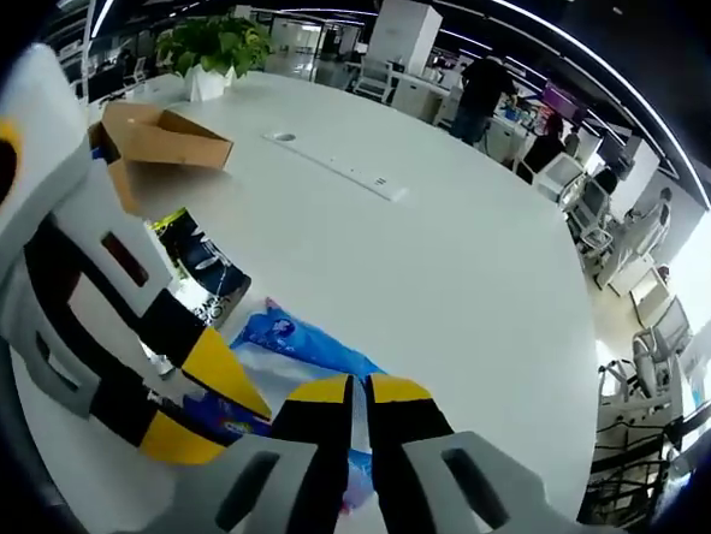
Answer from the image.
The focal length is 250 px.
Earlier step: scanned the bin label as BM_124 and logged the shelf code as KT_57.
how far away is the spot at pixel (x=377, y=99) from the spot at pixel (x=325, y=290)
[centimetres] Number only.
319.9
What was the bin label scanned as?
BM_124
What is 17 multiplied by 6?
17 multiplied by 6 is 102.
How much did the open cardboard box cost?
Can't tell from the photo.
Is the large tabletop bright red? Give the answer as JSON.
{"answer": "no", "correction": "the tabletop is white"}
What's the depth to the spot at pixel (x=229, y=314)? [centimetres] Number only.
19.0
Which is closer to where the photo was taken from, the blue packet @ (x=292, y=340) or the spot at pixel (x=325, y=290)?
blue packet @ (x=292, y=340)
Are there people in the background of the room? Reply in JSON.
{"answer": "yes"}
How distant is the blue packet @ (x=292, y=340) from the spot at pixel (x=374, y=146)? [centimetres] Number only.
47.6
